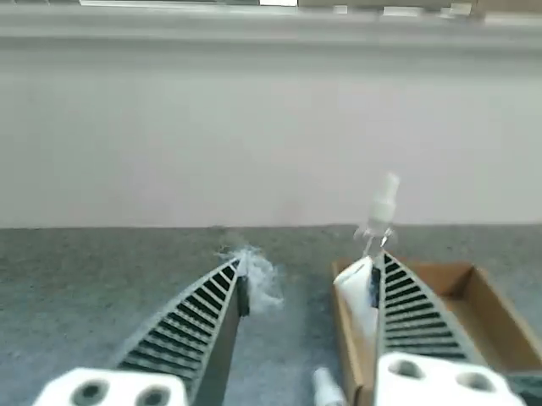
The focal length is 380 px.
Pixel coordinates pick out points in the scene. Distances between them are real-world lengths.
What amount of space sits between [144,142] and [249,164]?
0.131 metres

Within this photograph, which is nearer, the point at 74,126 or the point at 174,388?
the point at 174,388

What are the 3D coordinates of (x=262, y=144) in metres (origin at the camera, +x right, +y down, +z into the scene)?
(-0.009, -0.073, 0.479)

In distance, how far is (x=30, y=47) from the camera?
0.400 m

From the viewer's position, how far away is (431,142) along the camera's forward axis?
48.9 centimetres

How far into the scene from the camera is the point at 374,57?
0.425 metres

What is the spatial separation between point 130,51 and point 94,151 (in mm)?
134

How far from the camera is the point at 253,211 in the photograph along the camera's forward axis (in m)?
0.525

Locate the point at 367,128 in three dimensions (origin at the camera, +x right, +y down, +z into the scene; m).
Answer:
(0.120, -0.092, 0.475)

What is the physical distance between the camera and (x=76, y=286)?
41.6 centimetres

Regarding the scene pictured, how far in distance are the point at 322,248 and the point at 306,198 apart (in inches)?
2.87

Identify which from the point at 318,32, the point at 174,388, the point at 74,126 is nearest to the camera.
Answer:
the point at 174,388

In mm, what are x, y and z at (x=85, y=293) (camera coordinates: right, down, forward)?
(-195, 96, 406)

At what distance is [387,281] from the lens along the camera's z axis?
105mm

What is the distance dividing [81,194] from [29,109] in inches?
4.62

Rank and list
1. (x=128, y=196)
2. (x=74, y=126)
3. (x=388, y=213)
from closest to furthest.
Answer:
1. (x=388, y=213)
2. (x=74, y=126)
3. (x=128, y=196)

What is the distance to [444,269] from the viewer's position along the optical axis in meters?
0.400

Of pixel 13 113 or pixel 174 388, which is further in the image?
pixel 13 113

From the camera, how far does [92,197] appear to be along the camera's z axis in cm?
49.9

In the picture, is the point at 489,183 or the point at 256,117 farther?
the point at 489,183

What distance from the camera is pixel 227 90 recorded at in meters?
0.439

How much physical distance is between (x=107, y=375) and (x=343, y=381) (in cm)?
28.1

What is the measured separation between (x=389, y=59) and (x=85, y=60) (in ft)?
1.084
